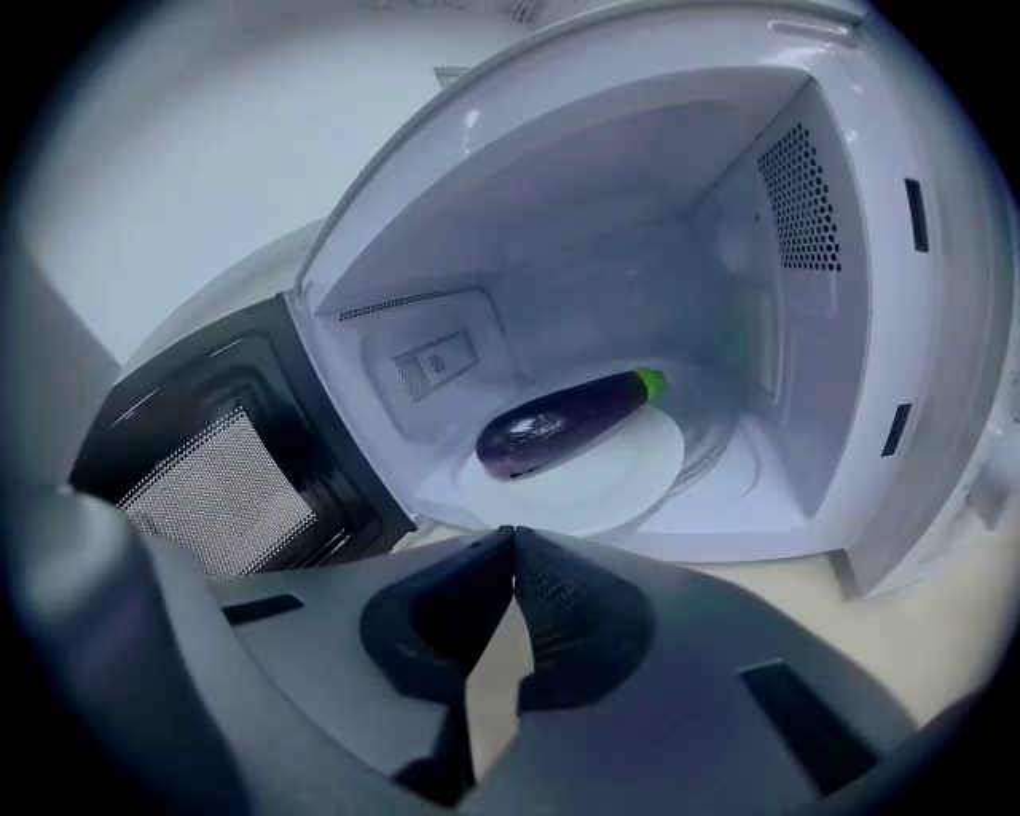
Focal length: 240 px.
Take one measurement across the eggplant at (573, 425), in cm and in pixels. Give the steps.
True size: about 5.0 cm
Endpoints: (558, 390), (584, 450)
Size in the image = sqrt((584 - 558)^2 + (450 - 390)^2) = 65 px
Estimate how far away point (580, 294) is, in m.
0.307
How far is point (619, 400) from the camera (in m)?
0.172
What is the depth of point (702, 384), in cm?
20.3
